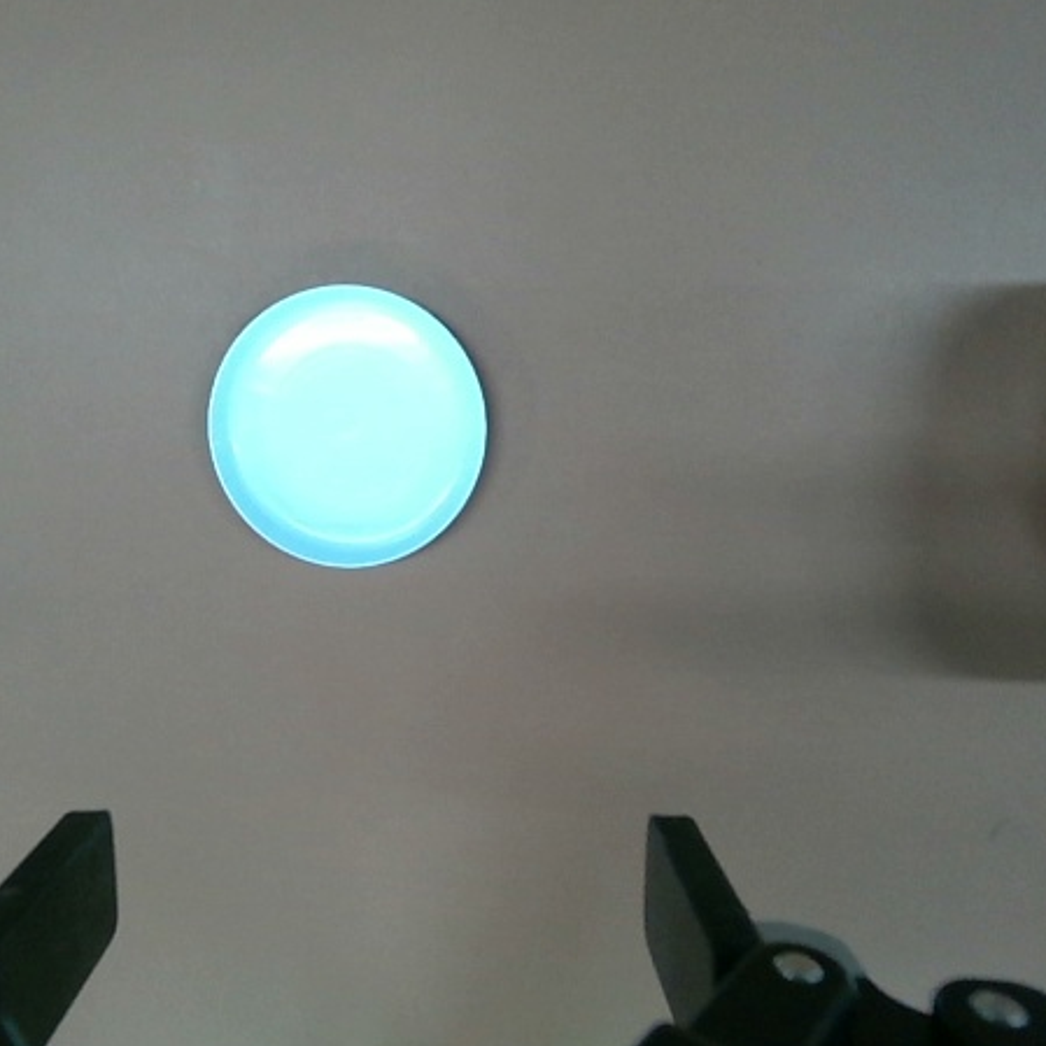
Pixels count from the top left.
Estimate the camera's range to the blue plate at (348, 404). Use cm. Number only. 60.6
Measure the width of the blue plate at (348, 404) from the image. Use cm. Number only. 18.4
